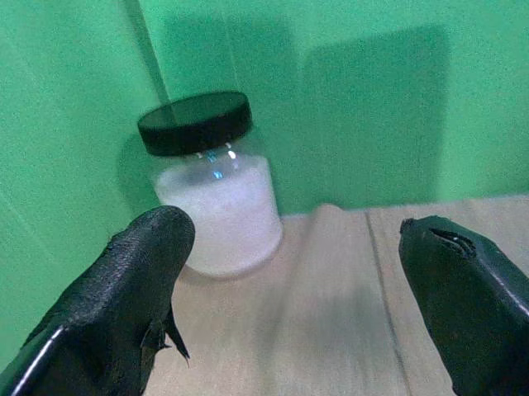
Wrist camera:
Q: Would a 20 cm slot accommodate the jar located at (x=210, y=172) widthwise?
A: Yes.
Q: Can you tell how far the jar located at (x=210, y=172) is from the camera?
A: About 284 mm.
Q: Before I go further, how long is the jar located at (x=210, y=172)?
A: Maybe 172 mm.
